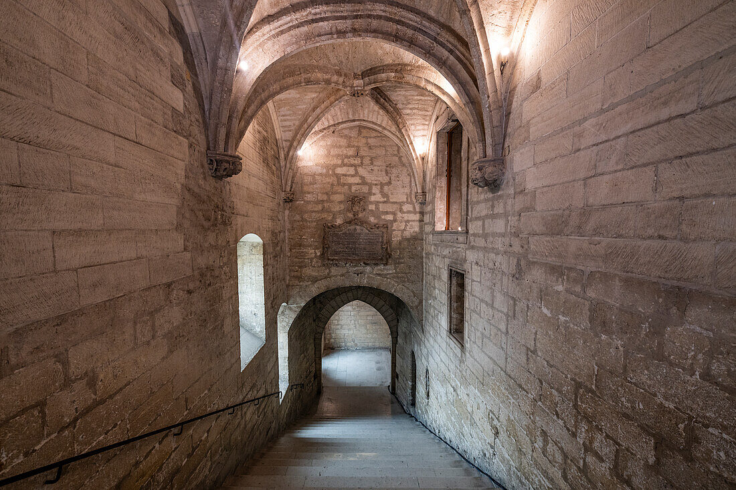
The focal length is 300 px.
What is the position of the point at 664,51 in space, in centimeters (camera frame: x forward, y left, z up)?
(145, -142, 93)

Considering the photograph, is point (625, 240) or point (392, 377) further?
point (392, 377)

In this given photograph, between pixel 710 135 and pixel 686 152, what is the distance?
10 centimetres

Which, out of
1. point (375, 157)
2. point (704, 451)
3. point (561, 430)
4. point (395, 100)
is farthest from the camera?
point (375, 157)

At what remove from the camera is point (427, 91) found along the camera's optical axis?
17.9ft

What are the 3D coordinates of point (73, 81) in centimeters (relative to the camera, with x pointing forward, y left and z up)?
(153, 149, 83)

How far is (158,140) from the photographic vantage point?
225 centimetres

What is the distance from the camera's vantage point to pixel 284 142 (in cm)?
608

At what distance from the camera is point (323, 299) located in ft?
29.2

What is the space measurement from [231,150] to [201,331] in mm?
1858

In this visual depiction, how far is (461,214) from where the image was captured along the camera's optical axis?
4969mm

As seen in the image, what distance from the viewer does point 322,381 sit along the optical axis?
383 inches

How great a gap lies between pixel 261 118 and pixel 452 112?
3.11 meters

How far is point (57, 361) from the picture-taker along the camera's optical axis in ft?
4.80

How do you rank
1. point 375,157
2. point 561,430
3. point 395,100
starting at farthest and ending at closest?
point 375,157 > point 395,100 > point 561,430

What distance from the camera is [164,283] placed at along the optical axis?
2346 mm

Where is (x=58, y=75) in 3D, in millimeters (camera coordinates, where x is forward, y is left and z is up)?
(1459, 1488, 817)

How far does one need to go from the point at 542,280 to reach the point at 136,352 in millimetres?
2963

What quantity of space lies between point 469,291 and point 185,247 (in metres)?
3.22

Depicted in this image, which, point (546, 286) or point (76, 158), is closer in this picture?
point (76, 158)

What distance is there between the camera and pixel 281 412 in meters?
5.98

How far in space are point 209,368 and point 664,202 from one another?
3.72m
